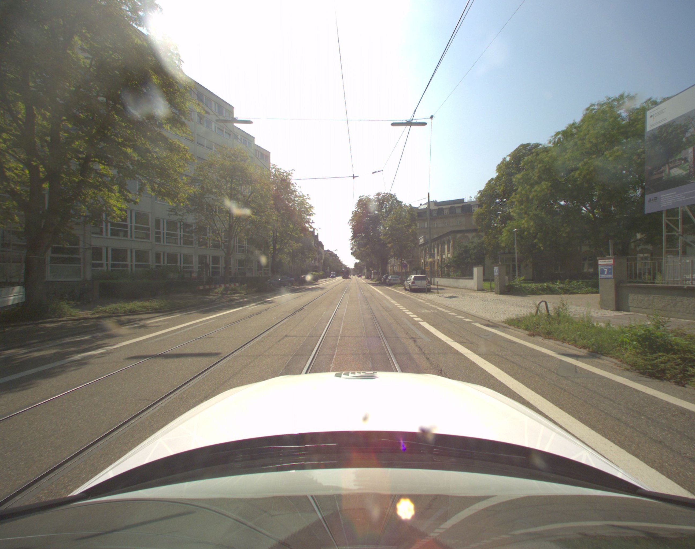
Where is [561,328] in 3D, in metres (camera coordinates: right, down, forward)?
(5.02, 1.31, 6.23)

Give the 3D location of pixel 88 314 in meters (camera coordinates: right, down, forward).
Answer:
(-10.45, 1.63, 10.29)

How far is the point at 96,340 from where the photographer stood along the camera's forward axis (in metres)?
6.41

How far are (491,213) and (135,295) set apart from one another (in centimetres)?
3520

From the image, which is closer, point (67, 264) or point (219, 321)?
point (219, 321)

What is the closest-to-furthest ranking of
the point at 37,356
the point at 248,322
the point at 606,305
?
the point at 37,356 < the point at 248,322 < the point at 606,305

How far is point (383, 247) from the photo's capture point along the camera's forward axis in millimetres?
45526

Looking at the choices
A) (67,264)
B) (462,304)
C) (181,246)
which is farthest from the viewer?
(181,246)

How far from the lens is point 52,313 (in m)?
9.09

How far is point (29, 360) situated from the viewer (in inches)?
191

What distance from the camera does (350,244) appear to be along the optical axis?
5198 cm

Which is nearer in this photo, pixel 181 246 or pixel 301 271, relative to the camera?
pixel 181 246

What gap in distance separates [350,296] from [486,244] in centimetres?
2354

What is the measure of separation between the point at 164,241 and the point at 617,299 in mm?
36791

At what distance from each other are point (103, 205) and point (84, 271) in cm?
803

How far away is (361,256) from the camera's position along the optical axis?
76932 mm

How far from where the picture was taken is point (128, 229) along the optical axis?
2480 centimetres

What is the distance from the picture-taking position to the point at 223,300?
16435 millimetres

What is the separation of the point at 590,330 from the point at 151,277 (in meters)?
29.4

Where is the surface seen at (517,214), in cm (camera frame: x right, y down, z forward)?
(1450, -504, 2284)

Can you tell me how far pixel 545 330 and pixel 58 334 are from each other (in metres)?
12.8

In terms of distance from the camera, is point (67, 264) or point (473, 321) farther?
point (67, 264)

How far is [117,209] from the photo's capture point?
504 inches
